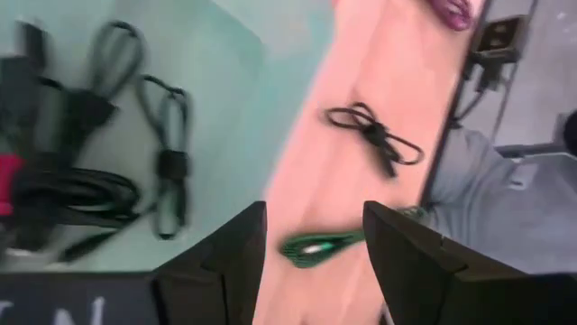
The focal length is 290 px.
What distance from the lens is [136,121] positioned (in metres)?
0.179

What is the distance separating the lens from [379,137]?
282 mm

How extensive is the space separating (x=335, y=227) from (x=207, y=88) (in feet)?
0.557

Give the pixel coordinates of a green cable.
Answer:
[317,244]

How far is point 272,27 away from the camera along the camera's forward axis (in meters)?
0.224

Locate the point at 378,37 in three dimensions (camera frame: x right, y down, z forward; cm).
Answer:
(8.5, -12.5, 28.3)

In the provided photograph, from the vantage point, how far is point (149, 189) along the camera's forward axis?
0.607 ft

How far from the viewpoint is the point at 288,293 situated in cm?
25.9

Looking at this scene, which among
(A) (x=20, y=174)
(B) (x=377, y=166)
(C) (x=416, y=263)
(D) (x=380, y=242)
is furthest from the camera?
(B) (x=377, y=166)

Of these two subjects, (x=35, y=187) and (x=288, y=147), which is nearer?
(x=35, y=187)

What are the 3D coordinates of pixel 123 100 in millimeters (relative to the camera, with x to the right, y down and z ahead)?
(-101, -39, 175)

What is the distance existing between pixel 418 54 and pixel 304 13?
15.3 cm

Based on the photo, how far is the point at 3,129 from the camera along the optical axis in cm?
13.0

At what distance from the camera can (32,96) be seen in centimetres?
13.5

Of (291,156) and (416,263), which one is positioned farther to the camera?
(291,156)

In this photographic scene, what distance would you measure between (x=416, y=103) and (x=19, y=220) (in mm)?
339

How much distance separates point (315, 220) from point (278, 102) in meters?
0.111

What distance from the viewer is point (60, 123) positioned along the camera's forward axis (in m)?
0.146
